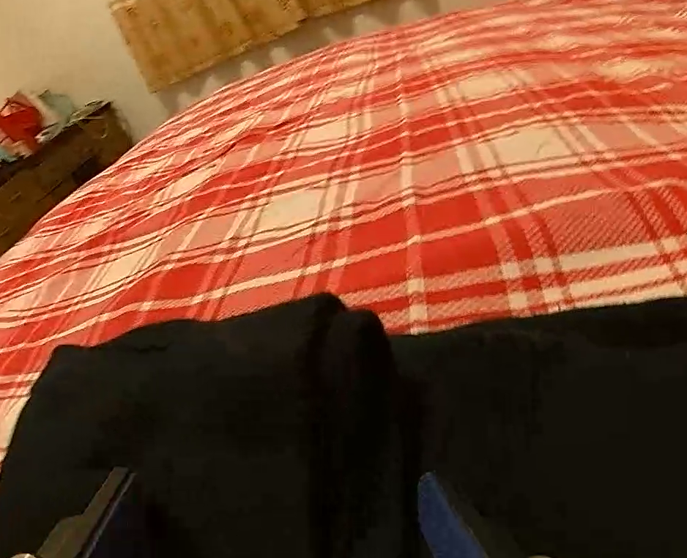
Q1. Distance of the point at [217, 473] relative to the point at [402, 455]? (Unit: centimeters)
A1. 5.0 centimeters

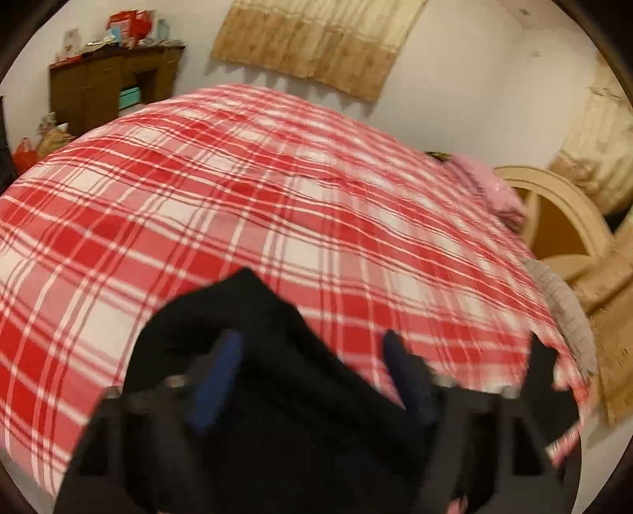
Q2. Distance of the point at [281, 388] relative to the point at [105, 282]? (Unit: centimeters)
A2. 17.5 centimeters

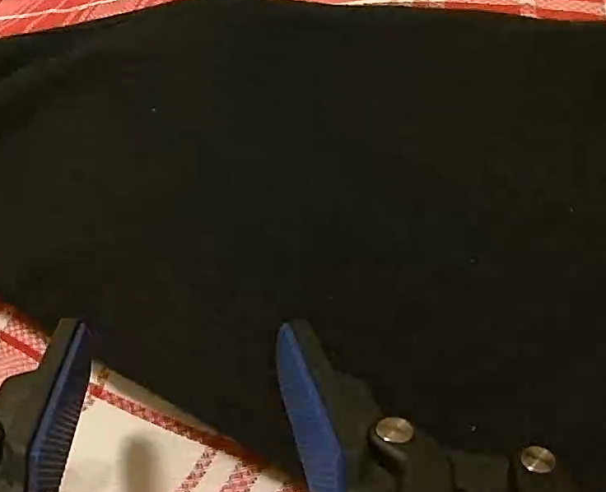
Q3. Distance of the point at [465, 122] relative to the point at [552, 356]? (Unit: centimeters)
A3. 7.6 centimeters

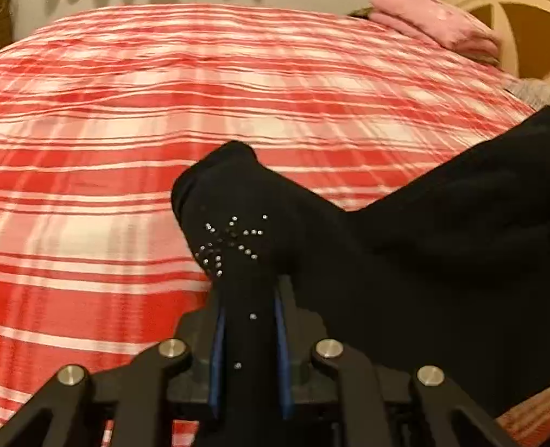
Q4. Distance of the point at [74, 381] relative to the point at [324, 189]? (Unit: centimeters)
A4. 25.5 centimeters

